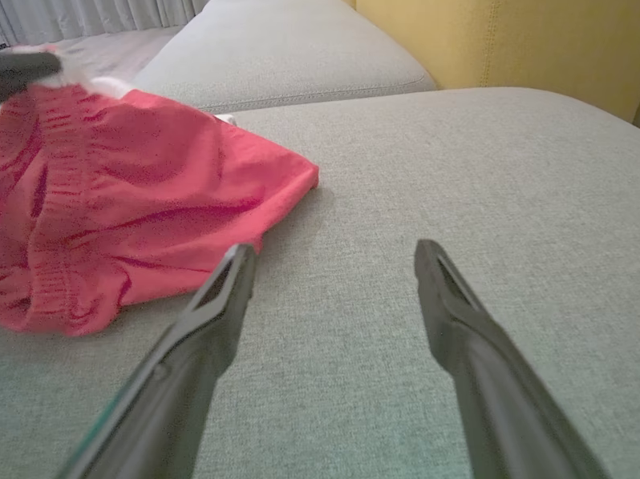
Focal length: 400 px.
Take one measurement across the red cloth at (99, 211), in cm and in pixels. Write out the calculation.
Real span ≈ 12.9 cm
Edges: (58, 330), (141, 91)
Apparent span = √((141 - 58)² + (330 - 91)²) = 253 px
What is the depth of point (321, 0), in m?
1.292
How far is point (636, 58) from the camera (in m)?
0.581
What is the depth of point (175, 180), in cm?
21.6
